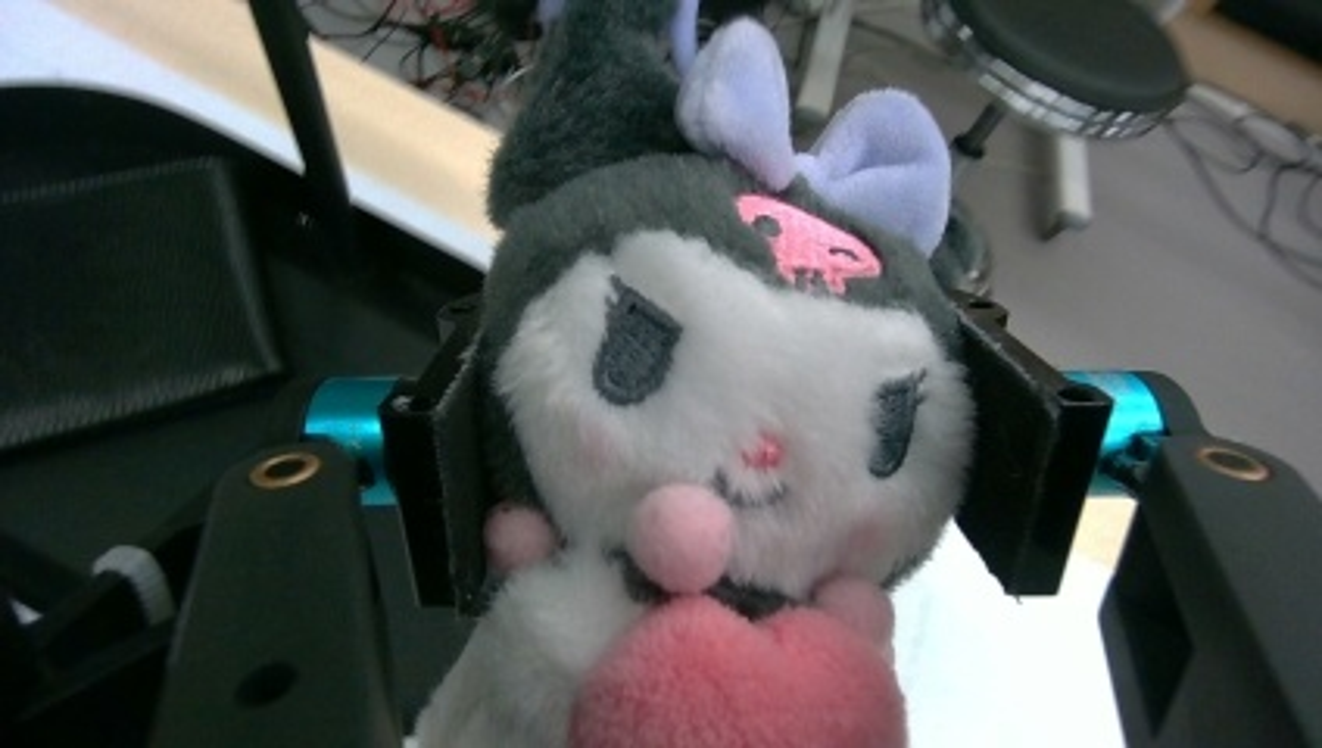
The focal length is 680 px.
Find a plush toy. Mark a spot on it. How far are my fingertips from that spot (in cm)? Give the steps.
Where the fingertips would meet: pixel (713, 413), depth ≈ 11.2 cm
Plush toy: pixel (712, 372), depth ≈ 7.5 cm
Forward = object depth - fingertip depth = 7.5 - 11.2 = -3.7 cm
Right of the fingertips ≈ -0.3 cm
Down from the fingertips ≈ -0.7 cm
Straight-line distance = √(forward² + right² + down²) = √((-3.7)² + (-0.3)² + (-0.7)²) = 3.8 cm
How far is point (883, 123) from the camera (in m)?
0.103
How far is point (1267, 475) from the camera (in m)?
0.069
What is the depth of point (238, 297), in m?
0.234
